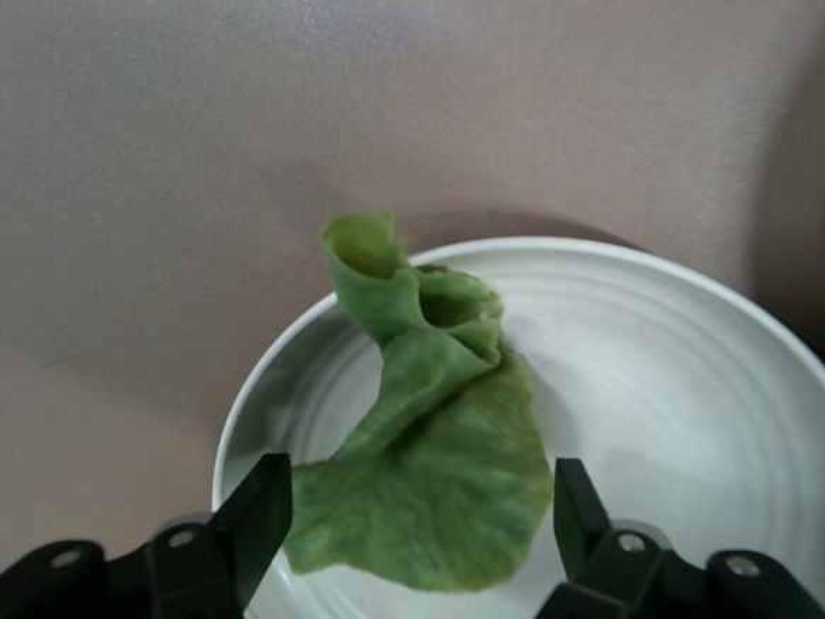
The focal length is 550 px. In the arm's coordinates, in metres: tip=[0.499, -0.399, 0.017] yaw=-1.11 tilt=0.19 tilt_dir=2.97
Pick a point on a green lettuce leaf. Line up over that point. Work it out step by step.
Green lettuce leaf: pixel (426, 436)
Spot straight below the gripper: (426, 479)
Offset right in the image ≈ 0.000 m
Offset up in the image ≈ 0.017 m
Image right, in the arm's axes = (cos(yaw), sin(yaw)) = (cos(-1.11), sin(-1.11)) = (0.445, -0.896)
Image up, in the arm's axes = (-sin(yaw), cos(yaw)) = (0.896, 0.445)
Move = offset right · image right + offset up · image up = 0.000 · (0.445, -0.896) + 0.017 · (0.896, 0.445) = (0.015, 0.008) m
New position = tip + move = (0.499, -0.399) + (0.015, 0.008) = (0.514, -0.391) m
Length of the move = √(0.015² + 0.008²) = 0.017 m
Lined up before the move (within 0.02 m)? 0.017 < 0.02, so yes
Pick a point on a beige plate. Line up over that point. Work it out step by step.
Beige plate: pixel (679, 393)
Spot straight below the gripper: (426, 479)
Offset right in the image ≈ 0.075 m
Offset up in the image ≈ 0.029 m
Image right, in the arm's axes = (cos(yaw), sin(yaw)) = (cos(-1.11), sin(-1.11)) = (0.445, -0.896)
Image up, in the arm's axes = (-sin(yaw), cos(yaw)) = (0.896, 0.445)
Move = offset right · image right + offset up · image up = 0.075 · (0.445, -0.896) + 0.029 · (0.896, 0.445) = (0.059, -0.054) m
New position = tip + move = (0.499, -0.399) + (0.059, -0.054) = (0.558, -0.453) m
Length of the move = √(0.059² + (-0.054)²) = 0.080 m
Lined up before the move (within 0.02 m)? 0.080 ≥ 0.02, so no
